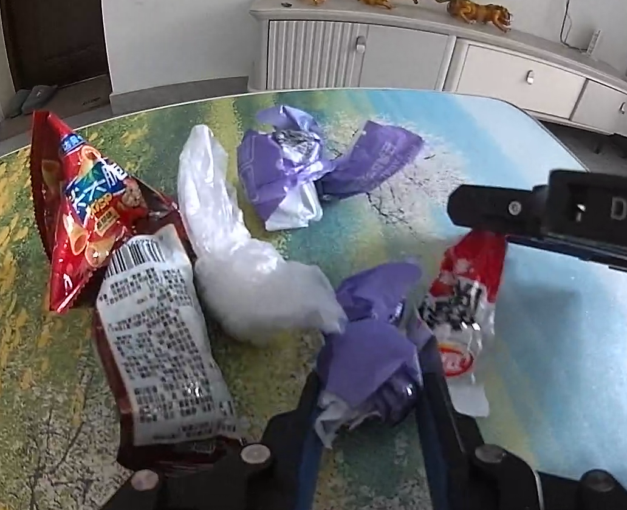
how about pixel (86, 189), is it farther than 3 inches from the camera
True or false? true
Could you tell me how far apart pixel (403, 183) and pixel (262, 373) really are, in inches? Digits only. 5.6
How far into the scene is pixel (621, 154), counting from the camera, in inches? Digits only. 54.6
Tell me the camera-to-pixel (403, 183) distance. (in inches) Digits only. 8.6
